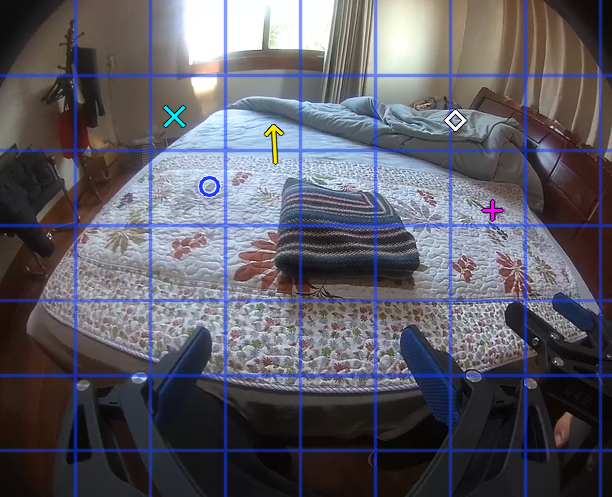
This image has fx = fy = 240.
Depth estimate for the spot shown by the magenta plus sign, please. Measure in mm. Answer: 675 mm.
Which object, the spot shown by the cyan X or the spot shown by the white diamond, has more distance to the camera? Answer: The spot shown by the cyan X.
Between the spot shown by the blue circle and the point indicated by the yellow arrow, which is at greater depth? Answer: The point indicated by the yellow arrow.
